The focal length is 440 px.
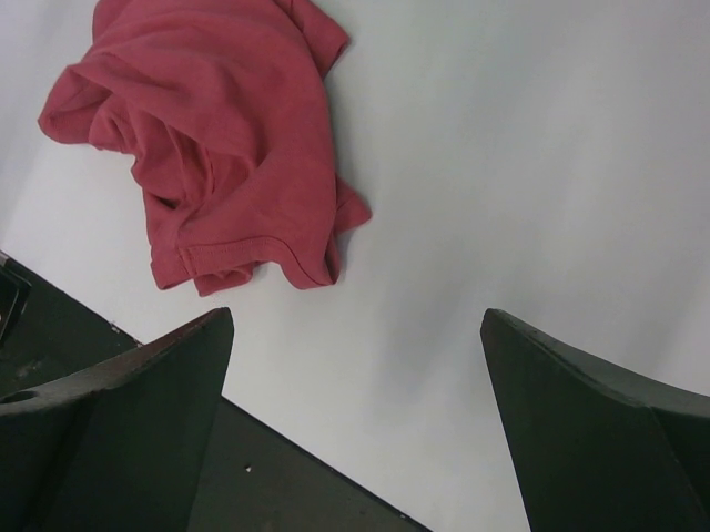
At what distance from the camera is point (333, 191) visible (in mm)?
266

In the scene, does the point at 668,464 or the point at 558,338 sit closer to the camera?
the point at 668,464

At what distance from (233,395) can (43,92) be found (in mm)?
343

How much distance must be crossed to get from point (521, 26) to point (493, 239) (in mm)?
138

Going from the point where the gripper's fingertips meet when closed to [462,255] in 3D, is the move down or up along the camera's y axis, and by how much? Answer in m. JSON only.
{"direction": "up", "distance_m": 0.025}

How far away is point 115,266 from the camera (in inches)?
14.05

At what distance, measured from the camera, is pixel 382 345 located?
0.281m

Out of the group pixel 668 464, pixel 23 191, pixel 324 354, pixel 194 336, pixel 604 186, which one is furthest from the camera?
pixel 23 191

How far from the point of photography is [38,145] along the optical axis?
39.9 centimetres

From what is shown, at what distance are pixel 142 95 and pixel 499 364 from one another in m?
0.274

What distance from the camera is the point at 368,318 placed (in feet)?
0.937

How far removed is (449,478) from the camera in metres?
0.261

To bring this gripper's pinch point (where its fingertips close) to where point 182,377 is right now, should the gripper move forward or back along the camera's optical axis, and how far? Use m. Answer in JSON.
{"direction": "back", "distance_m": 0.039}

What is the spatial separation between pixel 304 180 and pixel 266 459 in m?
0.190

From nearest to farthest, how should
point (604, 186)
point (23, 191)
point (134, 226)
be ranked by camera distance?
point (604, 186), point (134, 226), point (23, 191)

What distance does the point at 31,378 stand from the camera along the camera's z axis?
370mm

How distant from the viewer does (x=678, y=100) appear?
241mm

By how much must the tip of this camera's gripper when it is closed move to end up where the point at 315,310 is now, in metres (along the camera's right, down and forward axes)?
(-0.029, 0.012, 0.148)

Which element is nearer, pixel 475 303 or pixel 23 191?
pixel 475 303

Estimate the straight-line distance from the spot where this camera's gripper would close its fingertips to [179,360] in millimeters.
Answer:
61

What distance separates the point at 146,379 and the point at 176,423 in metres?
0.021

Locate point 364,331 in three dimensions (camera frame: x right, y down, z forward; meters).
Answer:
(0.003, 0.041, 0.286)

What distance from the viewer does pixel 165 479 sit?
10.2 centimetres

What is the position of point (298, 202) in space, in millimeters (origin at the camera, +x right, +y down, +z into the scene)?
(-38, -41, 270)

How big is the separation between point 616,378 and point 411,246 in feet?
0.649

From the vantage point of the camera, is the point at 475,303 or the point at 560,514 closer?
the point at 560,514

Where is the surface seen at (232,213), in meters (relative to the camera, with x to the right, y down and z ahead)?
(-0.080, -0.035, 0.271)
